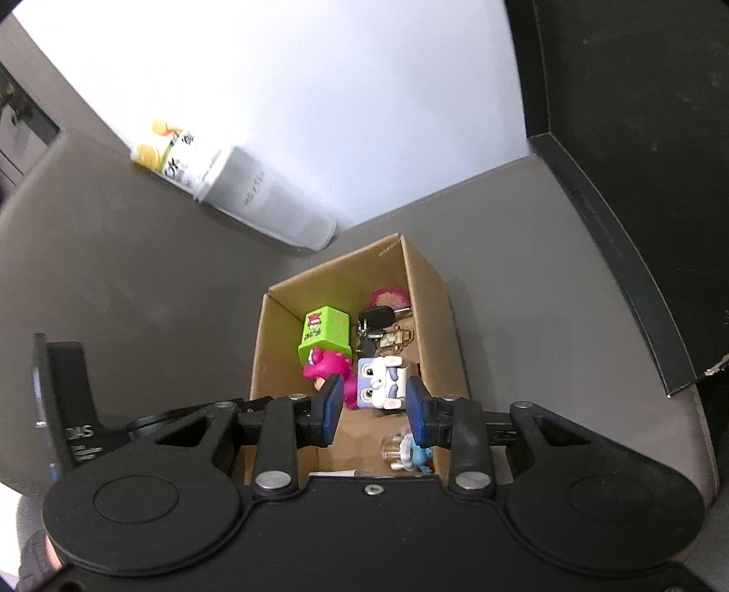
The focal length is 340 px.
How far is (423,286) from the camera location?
25.8 centimetres

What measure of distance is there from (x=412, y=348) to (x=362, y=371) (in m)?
0.06

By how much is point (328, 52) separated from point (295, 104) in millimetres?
75

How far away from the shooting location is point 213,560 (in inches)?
1.33

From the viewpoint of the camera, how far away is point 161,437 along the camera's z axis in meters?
0.07

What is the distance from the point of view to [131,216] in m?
0.29

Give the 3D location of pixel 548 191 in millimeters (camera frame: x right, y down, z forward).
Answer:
(203, -130, 339)

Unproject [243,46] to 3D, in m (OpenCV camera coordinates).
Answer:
(-0.140, -0.275, 0.261)

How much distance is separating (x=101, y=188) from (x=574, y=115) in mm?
526

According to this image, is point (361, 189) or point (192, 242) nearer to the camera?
point (192, 242)

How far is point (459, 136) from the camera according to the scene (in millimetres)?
376

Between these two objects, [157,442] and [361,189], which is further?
[361,189]

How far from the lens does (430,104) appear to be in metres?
0.34

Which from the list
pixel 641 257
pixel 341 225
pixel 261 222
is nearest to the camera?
pixel 641 257

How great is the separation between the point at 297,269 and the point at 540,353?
33.2 cm

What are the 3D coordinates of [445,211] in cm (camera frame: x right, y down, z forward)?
(8.9, -11.4, 40.0)

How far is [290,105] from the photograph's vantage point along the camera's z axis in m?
0.33

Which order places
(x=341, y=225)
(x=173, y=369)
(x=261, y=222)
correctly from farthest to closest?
(x=341, y=225) > (x=261, y=222) > (x=173, y=369)

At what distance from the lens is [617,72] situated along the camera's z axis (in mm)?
162

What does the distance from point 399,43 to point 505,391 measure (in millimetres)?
357

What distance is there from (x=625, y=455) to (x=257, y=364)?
0.898 feet

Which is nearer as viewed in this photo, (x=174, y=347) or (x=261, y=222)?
(x=174, y=347)

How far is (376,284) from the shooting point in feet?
1.03
